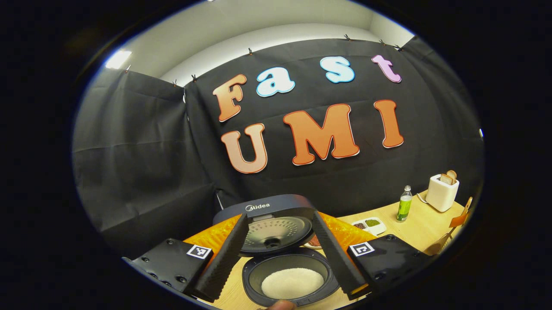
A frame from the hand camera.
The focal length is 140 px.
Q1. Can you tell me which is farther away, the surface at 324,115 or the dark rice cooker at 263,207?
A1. The surface at 324,115.

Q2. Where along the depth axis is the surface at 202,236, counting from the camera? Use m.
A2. 0.088 m.

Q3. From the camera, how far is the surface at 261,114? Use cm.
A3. 79.0 cm.

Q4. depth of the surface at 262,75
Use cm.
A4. 76.5 cm.

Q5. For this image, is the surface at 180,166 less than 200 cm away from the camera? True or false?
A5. True.

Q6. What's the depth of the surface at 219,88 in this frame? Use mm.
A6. 876 mm.

